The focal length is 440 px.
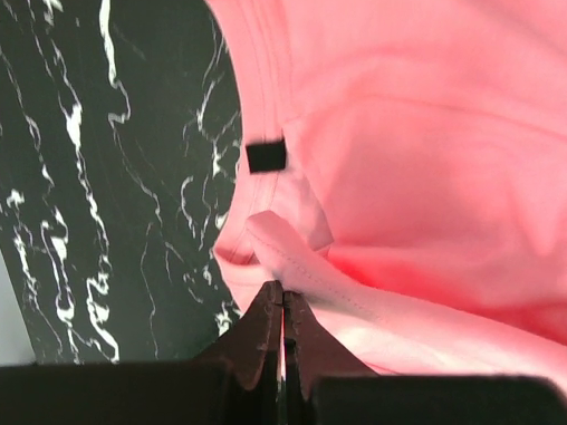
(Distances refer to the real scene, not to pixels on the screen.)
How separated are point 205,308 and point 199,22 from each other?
17.9 cm

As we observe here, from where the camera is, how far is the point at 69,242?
1.075ft

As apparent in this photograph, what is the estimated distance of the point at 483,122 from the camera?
0.569 ft

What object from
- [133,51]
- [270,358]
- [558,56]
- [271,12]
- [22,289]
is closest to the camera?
[270,358]

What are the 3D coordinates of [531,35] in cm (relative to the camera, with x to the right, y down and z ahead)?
(8.9, -6.3, 15.6)

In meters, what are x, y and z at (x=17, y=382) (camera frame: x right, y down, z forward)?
(-0.021, 0.013, 0.033)

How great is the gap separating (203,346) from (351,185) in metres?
0.184

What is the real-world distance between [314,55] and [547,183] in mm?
109

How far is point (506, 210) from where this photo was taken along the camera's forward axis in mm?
180

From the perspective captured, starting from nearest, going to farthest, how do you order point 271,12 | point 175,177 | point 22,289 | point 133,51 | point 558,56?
1. point 558,56
2. point 271,12
3. point 133,51
4. point 175,177
5. point 22,289

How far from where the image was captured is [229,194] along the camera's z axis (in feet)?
0.819

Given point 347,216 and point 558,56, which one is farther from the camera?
point 347,216

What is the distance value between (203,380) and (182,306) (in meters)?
0.287

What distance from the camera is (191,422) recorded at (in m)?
0.031

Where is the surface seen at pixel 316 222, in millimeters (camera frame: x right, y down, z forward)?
(17, 5, 219)

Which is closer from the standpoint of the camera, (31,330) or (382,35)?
(382,35)

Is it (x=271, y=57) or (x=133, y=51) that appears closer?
(x=271, y=57)

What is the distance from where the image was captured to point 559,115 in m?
0.162

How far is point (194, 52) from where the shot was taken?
0.724 ft

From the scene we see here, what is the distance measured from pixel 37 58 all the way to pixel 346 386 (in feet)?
0.966

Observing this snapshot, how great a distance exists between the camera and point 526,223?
17.8 cm

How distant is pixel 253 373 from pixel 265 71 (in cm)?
16.2

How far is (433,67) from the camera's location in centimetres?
17.2
